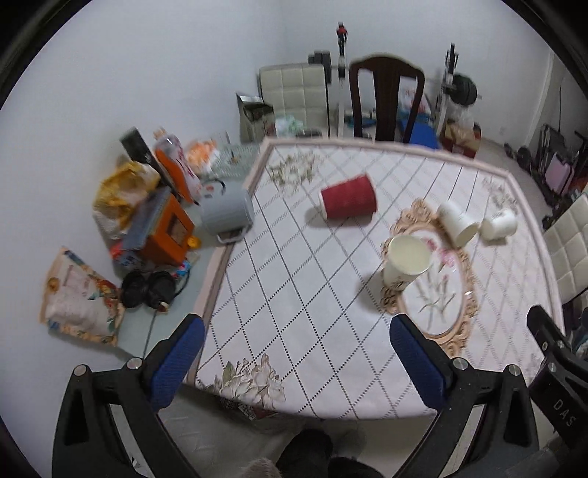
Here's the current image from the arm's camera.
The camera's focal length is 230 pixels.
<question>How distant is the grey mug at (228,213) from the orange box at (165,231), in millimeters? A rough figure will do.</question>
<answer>Approximately 137 mm.</answer>
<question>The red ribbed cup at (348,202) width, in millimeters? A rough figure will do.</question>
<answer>It's about 106 mm across.</answer>
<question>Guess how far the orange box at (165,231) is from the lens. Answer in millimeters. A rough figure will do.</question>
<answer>402 mm.</answer>
